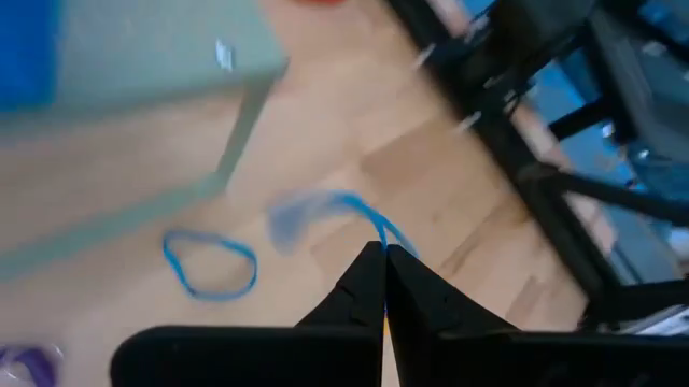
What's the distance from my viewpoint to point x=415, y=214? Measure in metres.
0.374
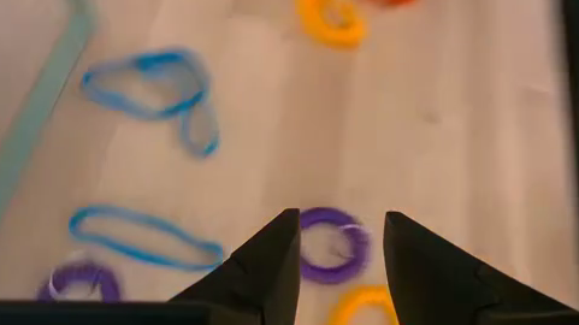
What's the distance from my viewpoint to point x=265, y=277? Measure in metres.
0.068
